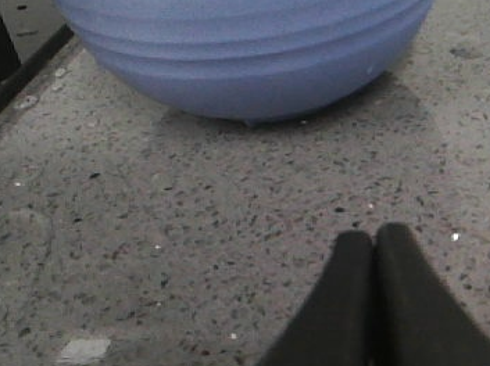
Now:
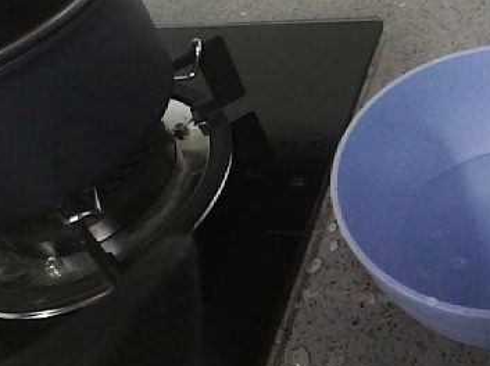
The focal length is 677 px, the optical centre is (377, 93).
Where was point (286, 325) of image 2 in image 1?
out of view
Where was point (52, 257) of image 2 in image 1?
out of view
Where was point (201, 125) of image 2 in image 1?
out of view
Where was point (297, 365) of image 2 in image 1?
out of view
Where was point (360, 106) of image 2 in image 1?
out of view
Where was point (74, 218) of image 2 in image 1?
out of view
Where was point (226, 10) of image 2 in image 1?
out of view
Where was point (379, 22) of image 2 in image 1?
out of view
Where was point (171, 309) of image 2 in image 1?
on the gripper
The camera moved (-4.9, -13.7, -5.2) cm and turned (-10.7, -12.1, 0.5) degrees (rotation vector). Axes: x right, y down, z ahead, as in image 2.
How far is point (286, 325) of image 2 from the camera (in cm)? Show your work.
Match in image 1: out of view, so can't triangulate
Estimated depth ≈ 32.5 cm
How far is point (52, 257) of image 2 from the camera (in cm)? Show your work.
Match in image 1: out of view, so can't triangulate
Estimated depth ≈ 36.8 cm
